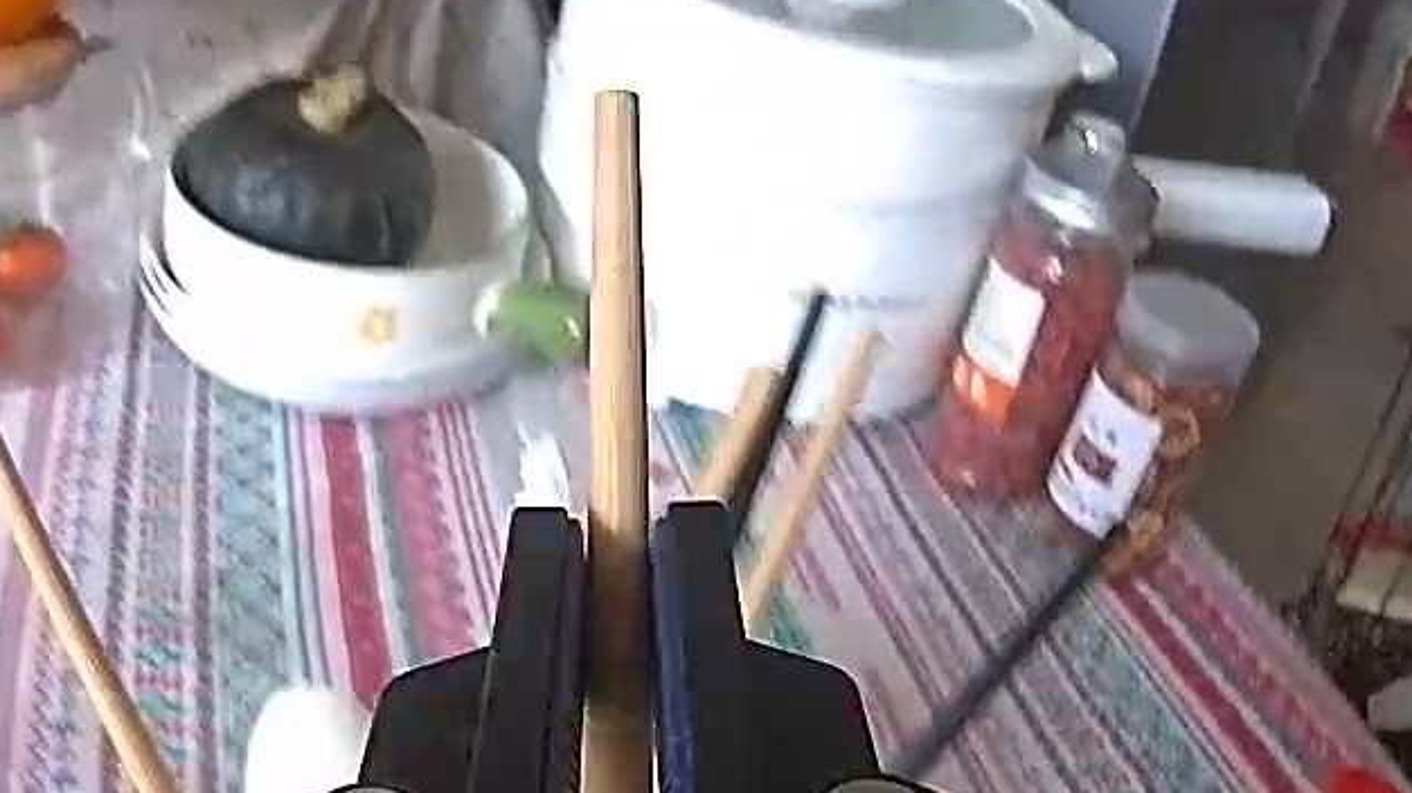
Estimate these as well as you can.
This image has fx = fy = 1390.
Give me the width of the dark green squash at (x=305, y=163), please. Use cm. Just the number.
10.5
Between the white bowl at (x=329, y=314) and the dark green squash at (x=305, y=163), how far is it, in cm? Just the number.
6.0
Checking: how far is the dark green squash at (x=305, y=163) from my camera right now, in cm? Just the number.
52.4
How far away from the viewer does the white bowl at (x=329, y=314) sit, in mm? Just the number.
508
